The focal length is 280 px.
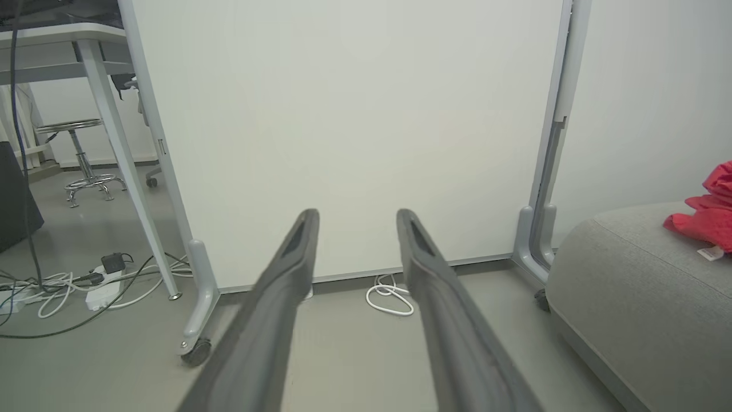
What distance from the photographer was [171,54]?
1.952 feet

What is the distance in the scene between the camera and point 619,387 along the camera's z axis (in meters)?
0.477

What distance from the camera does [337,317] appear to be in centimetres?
80.4

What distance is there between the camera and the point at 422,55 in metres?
0.660

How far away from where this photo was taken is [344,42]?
629 mm

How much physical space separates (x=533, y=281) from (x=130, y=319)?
127.3 centimetres

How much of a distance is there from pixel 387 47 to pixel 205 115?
0.455 metres

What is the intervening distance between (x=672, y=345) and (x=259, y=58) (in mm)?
901

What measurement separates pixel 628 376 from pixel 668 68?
82.4cm

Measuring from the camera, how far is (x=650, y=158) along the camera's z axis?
2.759 ft

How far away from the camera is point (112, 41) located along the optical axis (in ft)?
2.373

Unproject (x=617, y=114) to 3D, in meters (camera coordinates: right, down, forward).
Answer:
(0.721, -0.236, 0.775)

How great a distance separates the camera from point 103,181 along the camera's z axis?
2.220m

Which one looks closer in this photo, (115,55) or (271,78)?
(271,78)

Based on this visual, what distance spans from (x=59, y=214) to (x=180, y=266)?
1.430 meters

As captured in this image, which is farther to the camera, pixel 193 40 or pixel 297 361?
pixel 297 361

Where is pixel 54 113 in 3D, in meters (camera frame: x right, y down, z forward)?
(-3.022, -0.809, 2.539)

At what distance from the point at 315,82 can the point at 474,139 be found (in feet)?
1.440

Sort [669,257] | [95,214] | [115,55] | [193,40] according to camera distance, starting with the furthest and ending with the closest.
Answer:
[95,214]
[115,55]
[193,40]
[669,257]

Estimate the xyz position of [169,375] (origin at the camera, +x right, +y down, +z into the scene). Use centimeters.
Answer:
(-47.1, 43.0, 64.7)

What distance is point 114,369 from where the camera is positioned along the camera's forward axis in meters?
0.663

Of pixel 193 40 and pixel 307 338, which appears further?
pixel 307 338

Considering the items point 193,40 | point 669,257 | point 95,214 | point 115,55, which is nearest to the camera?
point 669,257
